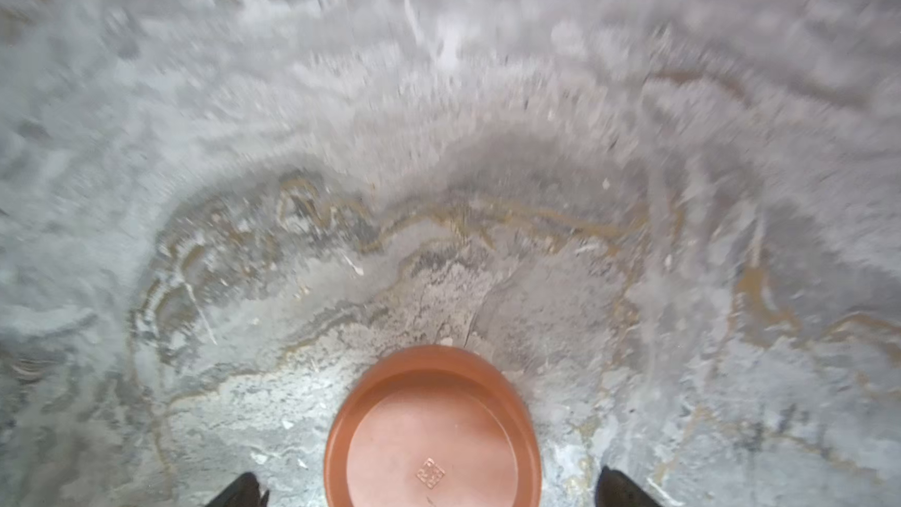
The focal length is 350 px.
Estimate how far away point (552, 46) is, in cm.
13.7
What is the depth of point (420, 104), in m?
0.141
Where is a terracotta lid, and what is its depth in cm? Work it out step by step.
Position in the image: (431, 479)
Edges: (324, 467), (540, 467)
Apparent span = 540 - 324 = 216 px
True span ≈ 8.0 cm
Distance = focal length × true span / apparent span = 350 × 8.0 / 216 = 13.0 cm
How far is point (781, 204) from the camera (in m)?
0.134
